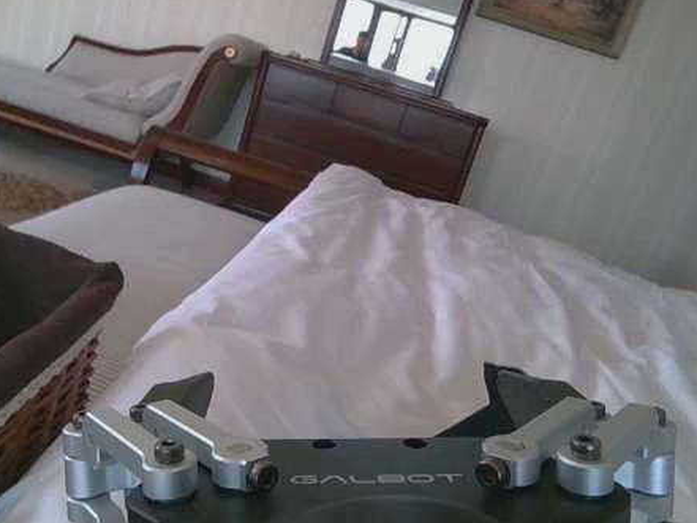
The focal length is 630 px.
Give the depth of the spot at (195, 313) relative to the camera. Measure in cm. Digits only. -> 53
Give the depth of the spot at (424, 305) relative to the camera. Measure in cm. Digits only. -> 80
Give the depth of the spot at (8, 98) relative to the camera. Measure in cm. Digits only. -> 282
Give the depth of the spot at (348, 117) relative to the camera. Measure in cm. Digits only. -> 301
